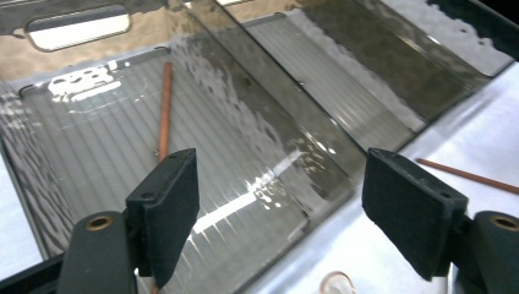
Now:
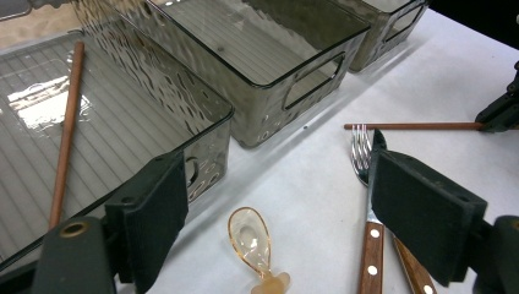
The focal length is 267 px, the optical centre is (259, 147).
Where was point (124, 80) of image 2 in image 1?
[209, 108]
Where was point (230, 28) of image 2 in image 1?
[309, 58]
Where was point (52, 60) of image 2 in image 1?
[141, 78]
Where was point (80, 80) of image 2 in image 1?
[169, 105]
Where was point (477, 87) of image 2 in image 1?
out of view
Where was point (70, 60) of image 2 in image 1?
[159, 82]
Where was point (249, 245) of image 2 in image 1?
out of view
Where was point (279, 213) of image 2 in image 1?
[362, 276]
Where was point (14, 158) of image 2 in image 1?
[113, 184]
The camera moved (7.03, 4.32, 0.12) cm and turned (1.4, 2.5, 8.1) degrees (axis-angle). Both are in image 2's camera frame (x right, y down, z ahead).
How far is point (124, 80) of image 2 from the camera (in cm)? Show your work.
In image 1: (209, 108)
Lens distortion: small
Corrected for the turn = (209, 108) rotated by (-1.4, -2.5, -8.1) degrees = (192, 123)
Shift in x = 192 − 124 = 68 px
Pixels from centre = 192 − 259 = -67 px
Depth = (focal length × move right − pixels from centre × move ahead) / shift = (267 × 7.03 − (-67) × 0.12) / 68 = (1877.01 − (-8.04)) / 68 = 1885.05 / 68 = 27.7 cm
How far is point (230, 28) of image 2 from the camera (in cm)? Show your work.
In image 1: (309, 58)
Lens distortion: small
Corrected for the turn = (309, 58) rotated by (-1.4, -2.5, -8.1) degrees = (284, 60)
Shift in x = 284 − 230 = 54 px
Pixels from centre = 284 − 259 = 25 px
Depth = (focal length × move right − pixels from centre × move ahead) / shift = (267 × 7.03 − 25 × 0.12) / 54 = (1877.01 − 3) / 54 = 1874.01 / 54 = 34.7 cm
